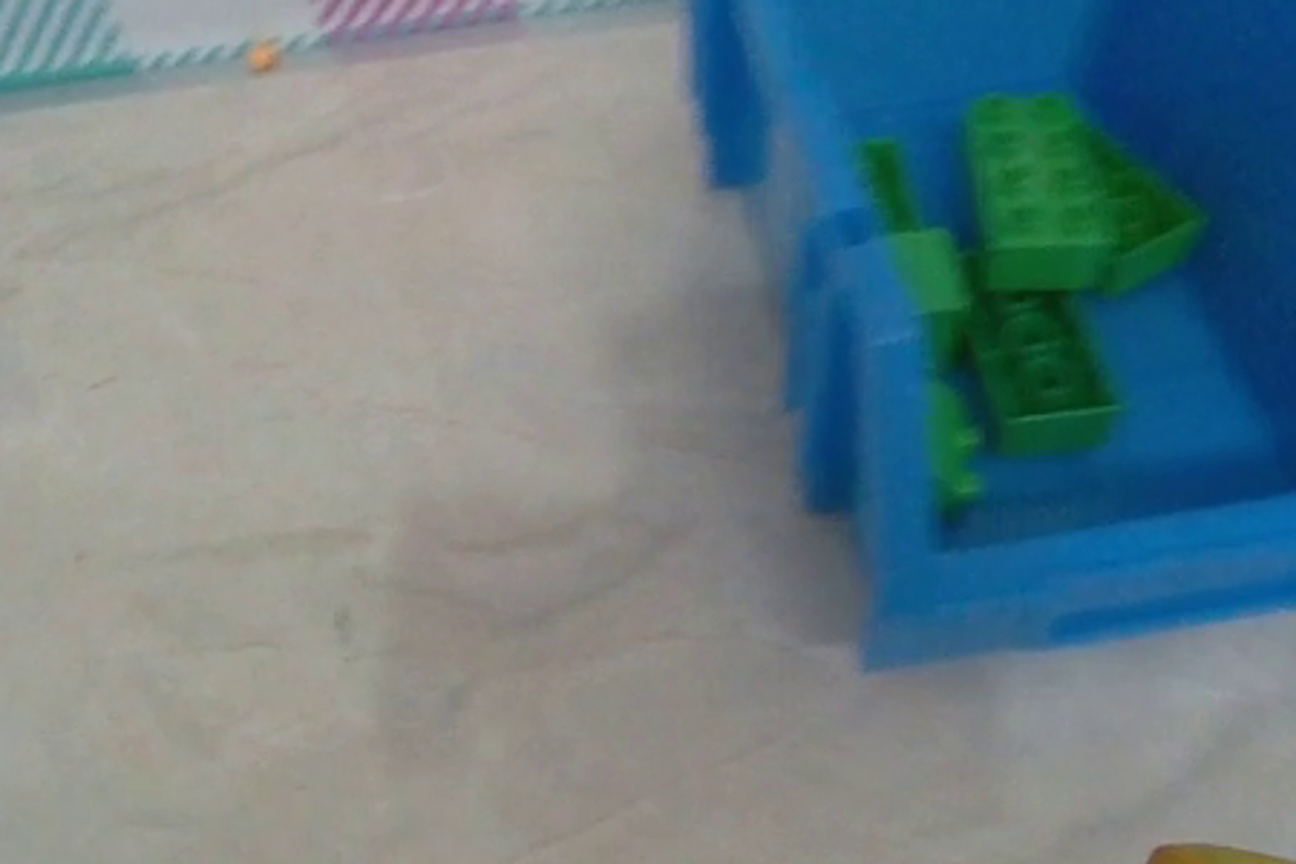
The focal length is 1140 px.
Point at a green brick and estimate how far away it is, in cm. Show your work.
Pixel: (1049, 398)
Edges: (1024, 294), (1063, 451)
Span in the image = sqrt((1063 - 1024)**2 + (451 - 294)**2) = 162 px
Actual span ~ 4.8 cm
Depth = focal length * actual span / span in the image = 1140 * 4.8 / 162 = 33.8 cm
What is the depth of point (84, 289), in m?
0.414
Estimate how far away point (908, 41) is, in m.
0.388
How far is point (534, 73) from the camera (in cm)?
45.0
